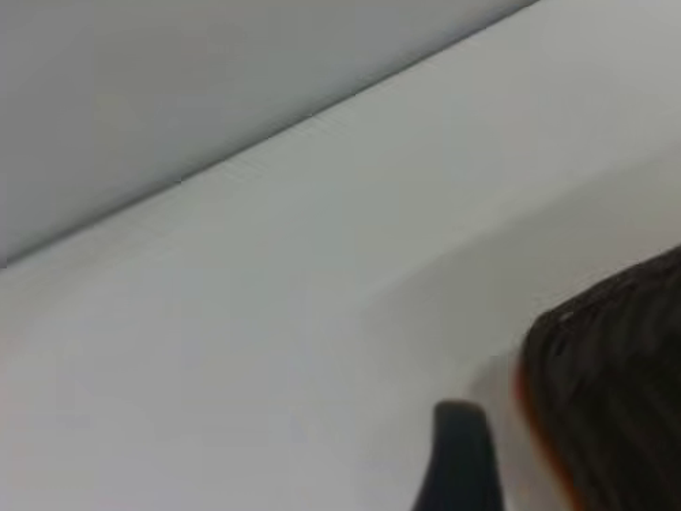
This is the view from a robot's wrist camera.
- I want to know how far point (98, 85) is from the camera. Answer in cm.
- 54.6 cm
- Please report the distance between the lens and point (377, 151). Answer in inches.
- 26.1 in
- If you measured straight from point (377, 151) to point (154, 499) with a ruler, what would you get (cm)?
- 30.6 cm
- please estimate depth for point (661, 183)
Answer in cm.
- 63.4 cm
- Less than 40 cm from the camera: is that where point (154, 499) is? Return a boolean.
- false
